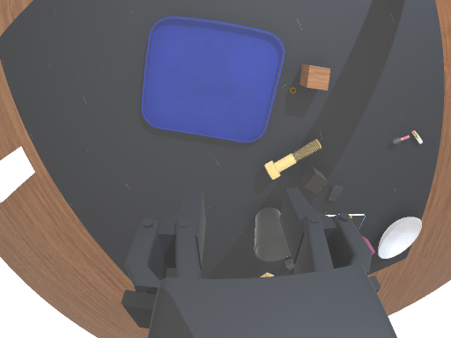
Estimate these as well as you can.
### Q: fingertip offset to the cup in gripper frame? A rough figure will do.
7 centimeters to the right, 21 centimeters down and 20 centimeters forward to reach the cup.

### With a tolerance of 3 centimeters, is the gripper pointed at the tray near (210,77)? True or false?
False

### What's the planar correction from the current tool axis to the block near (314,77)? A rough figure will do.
You'd go 13 centimeters to the right and 6 centimeters up.

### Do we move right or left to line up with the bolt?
Easy: right.

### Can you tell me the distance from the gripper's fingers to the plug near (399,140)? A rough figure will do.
That's about 44 centimeters.

